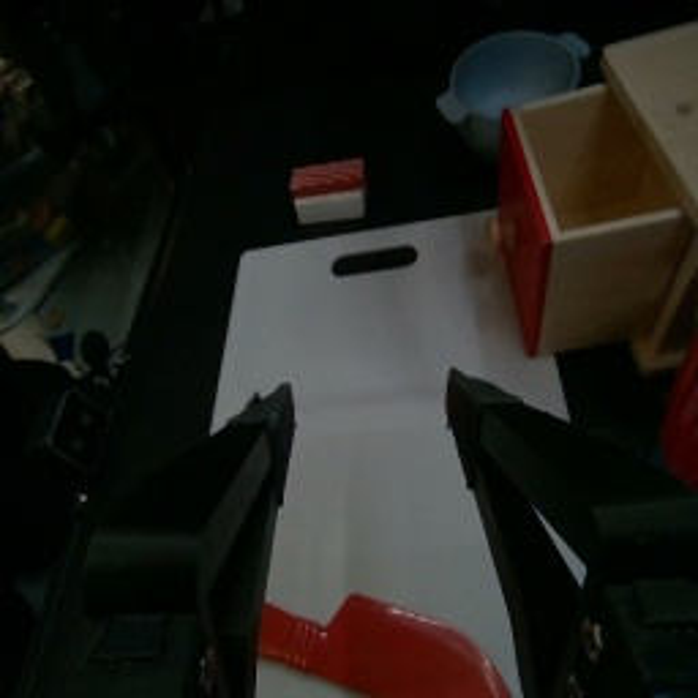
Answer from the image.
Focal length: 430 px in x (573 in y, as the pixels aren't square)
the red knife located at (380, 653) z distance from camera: 0.247 m
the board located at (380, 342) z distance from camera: 0.354 m
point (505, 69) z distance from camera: 0.458 m
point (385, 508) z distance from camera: 0.288 m
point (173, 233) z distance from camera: 0.478 m
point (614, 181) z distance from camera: 0.358 m
